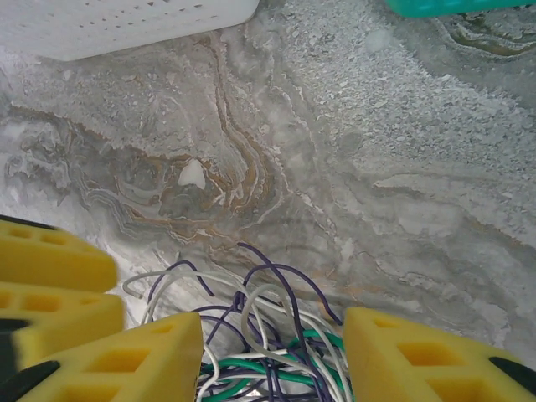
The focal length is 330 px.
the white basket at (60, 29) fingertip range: 22 cm.
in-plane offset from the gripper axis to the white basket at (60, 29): Left 13 cm, up 8 cm.
